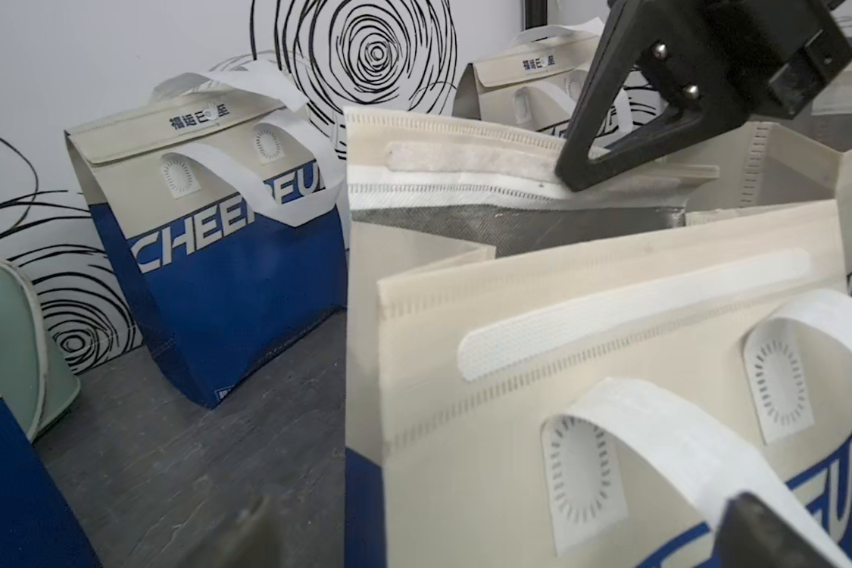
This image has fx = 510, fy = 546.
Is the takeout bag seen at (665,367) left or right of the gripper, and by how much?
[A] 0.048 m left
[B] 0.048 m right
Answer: [B]
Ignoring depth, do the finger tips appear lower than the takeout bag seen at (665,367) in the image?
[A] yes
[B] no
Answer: [A]
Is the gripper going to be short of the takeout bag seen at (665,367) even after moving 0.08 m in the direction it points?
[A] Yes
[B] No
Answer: [B]
